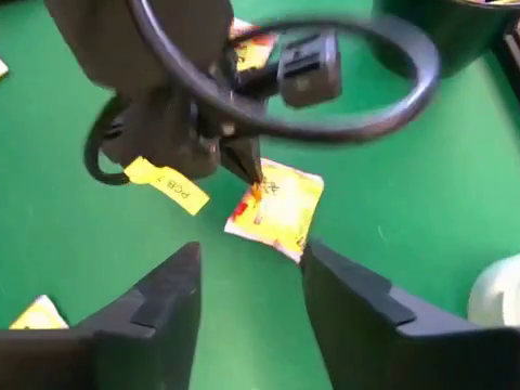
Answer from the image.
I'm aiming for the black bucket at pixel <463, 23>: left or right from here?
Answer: Easy: right.
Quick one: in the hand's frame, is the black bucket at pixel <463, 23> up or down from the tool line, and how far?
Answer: It's 3.3 inches up in the gripper's frame.
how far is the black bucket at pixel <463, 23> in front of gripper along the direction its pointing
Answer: That'd be 7.6 inches.
